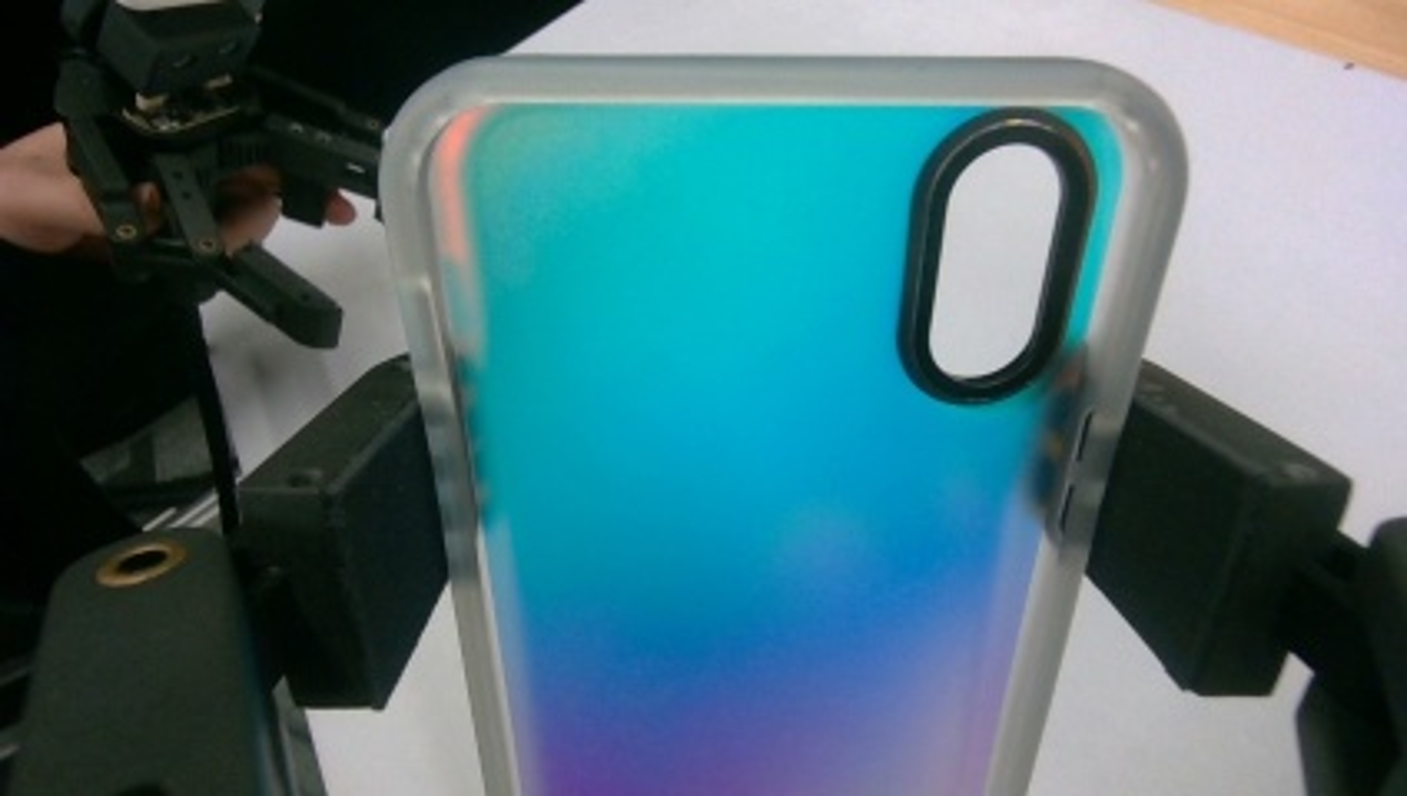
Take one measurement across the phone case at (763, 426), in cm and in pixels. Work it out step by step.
Actual size ≈ 8.0 cm
Opposite edges: (426, 426), (1123, 426)
Size in pixels = 1123 - 426 = 697 px
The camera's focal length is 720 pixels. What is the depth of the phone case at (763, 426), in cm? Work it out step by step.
Depth = focal length · actual size / size in pixels = 720 · 8.0 / 697 = 8.3 cm
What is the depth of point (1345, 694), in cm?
6.3
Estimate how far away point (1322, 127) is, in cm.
28.7
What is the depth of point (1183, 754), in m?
0.193
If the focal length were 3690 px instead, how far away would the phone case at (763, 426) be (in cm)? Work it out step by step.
Depth = focal length · actual size / size in pixels = 3690 · 8.0 / 697 = 42.4 cm
